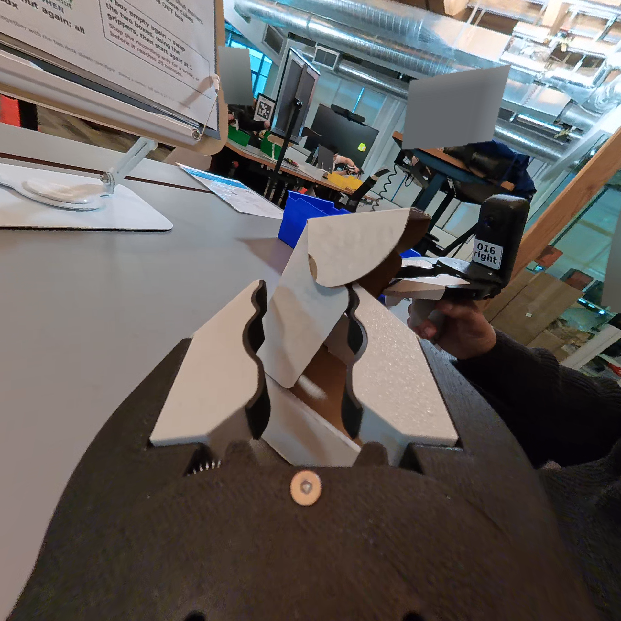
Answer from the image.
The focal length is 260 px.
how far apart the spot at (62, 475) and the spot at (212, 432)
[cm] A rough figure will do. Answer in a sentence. The estimated distance from the spot at (212, 432) to the spot at (62, 475) is 14cm.
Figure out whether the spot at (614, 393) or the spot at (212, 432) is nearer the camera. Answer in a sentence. Comparing the spot at (212, 432) with the spot at (614, 393), the nearer to the camera is the spot at (212, 432).
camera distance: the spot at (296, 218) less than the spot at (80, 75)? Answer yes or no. No
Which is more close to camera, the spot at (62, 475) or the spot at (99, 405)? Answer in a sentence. Looking at the spot at (62, 475) and the spot at (99, 405), the camera sits closer to the spot at (62, 475).
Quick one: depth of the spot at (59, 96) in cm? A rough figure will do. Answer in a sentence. The spot at (59, 96) has a depth from the camera of 22cm.
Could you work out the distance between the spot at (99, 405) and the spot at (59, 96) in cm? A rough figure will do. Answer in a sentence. As the crow flies, the spot at (99, 405) to the spot at (59, 96) is 26cm.
